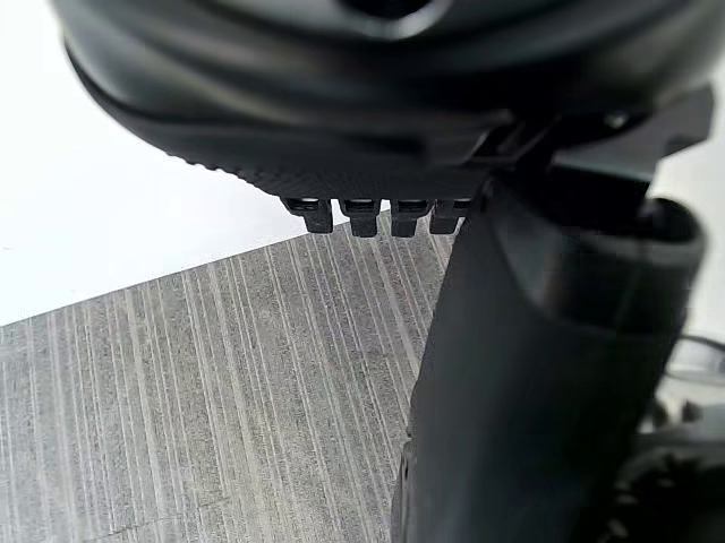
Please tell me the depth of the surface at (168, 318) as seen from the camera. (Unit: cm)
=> I'd estimate 63.4 centimetres.
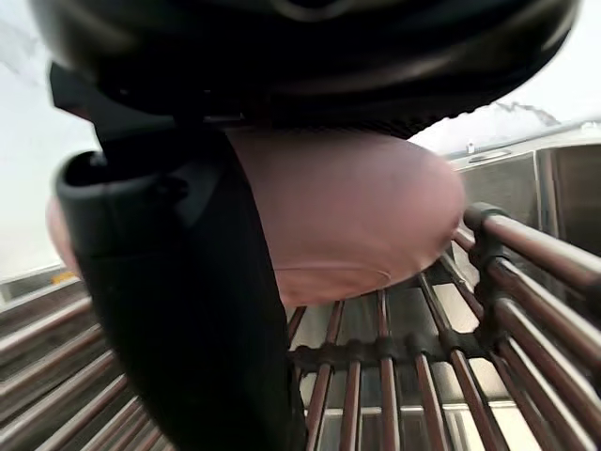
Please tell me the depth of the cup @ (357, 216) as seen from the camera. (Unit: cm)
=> I'd estimate 10.6 centimetres.
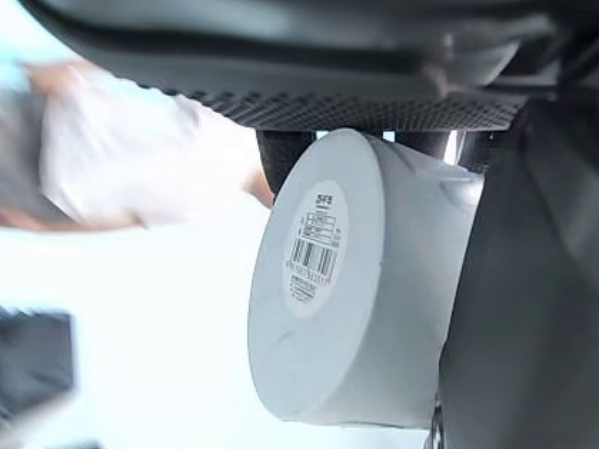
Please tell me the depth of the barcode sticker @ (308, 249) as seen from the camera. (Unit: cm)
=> I'd estimate 9.3 centimetres.
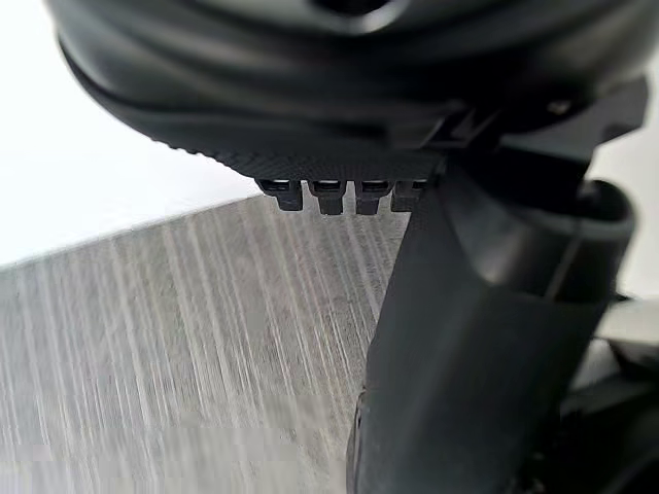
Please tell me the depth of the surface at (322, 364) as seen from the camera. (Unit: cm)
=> I'd estimate 59.6 centimetres.
